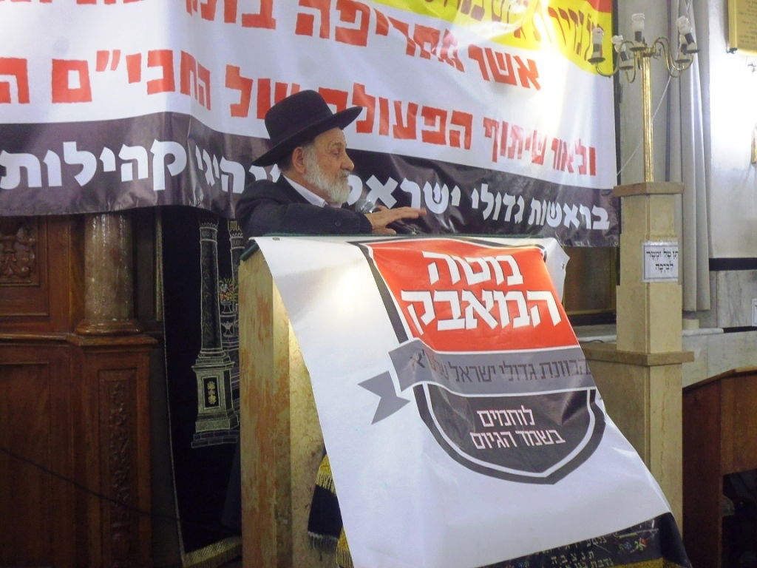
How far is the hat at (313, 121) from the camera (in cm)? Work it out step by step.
Opposite edges: (252, 165), (360, 106)
Physical size ≈ 34.3 cm
Size in the image = sqrt((360 - 252)^2 + (165 - 106)^2) = 123 px
Focal length ≈ 1010 px
Distance from the camera = focal length * physical size / size in the image = 1010 * 34.3 / 123 = 281.7 cm
